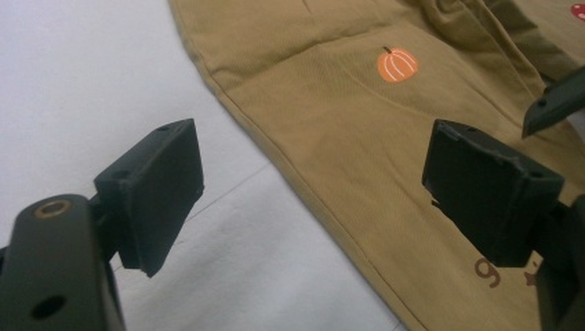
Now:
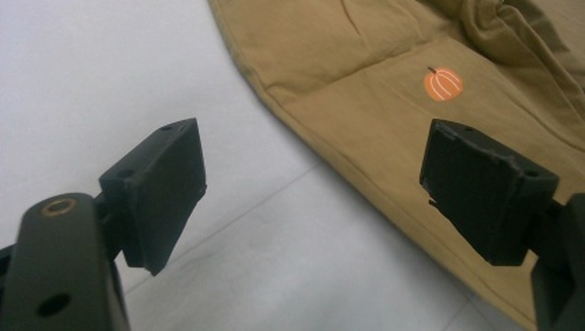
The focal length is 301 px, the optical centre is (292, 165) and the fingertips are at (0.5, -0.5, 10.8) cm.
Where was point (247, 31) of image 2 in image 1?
[198, 16]
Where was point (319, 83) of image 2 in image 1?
[265, 63]
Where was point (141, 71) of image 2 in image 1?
[108, 69]
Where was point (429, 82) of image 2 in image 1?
[383, 62]
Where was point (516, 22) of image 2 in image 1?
[476, 5]
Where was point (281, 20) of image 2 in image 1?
[232, 4]
